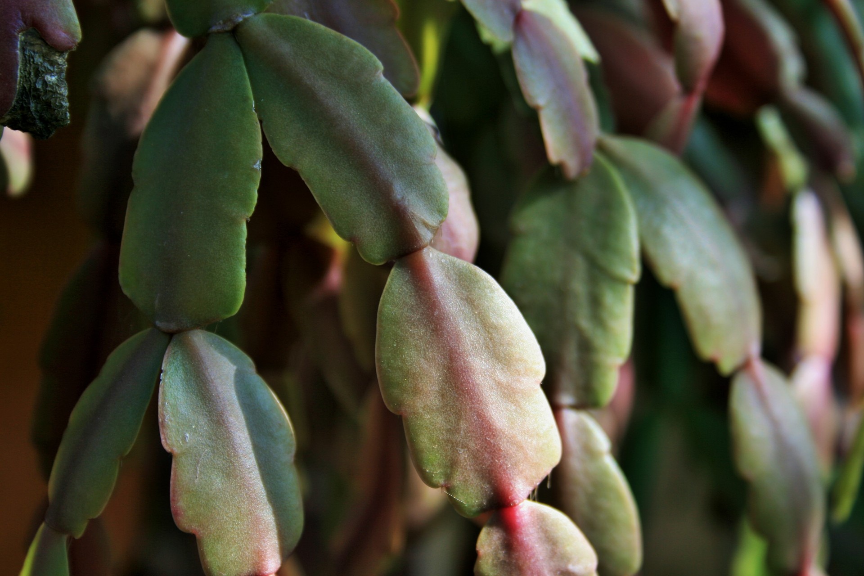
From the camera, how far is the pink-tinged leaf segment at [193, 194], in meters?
It's about 0.154 meters away.

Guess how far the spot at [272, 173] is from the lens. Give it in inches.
Somewhere near 7.8 inches.

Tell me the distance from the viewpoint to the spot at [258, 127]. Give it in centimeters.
It's roughly 15.6 centimeters from the lens.

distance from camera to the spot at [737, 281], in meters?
The camera is 0.202 meters from the spot at [737, 281].

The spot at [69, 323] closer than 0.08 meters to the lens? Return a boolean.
false

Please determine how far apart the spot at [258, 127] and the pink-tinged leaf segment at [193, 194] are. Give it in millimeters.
Close to 14 millimeters.

